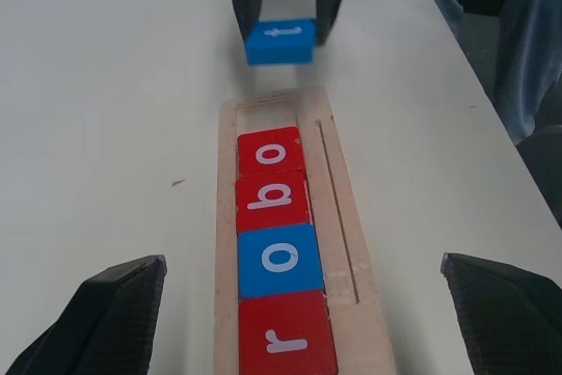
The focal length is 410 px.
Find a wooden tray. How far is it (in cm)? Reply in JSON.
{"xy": [366, 359], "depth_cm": 12.1}
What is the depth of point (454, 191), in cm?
16.5
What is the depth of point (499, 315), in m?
0.08
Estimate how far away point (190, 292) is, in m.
0.15
